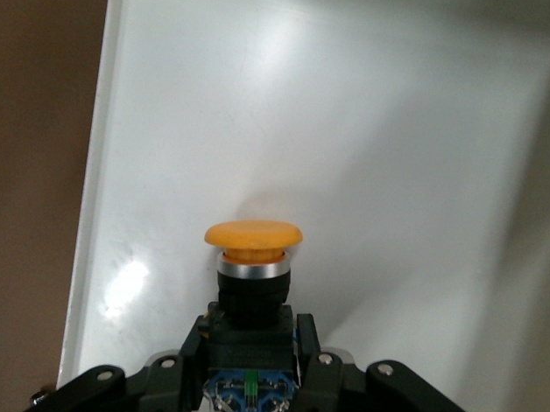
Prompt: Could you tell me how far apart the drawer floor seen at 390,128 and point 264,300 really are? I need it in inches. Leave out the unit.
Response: 3.9

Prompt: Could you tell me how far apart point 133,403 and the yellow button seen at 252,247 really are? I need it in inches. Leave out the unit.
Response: 2.5

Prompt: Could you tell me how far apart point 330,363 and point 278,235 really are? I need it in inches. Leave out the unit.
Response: 2.0

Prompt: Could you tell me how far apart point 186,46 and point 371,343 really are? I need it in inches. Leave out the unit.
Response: 6.8

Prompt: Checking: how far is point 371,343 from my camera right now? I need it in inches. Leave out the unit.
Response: 6.9

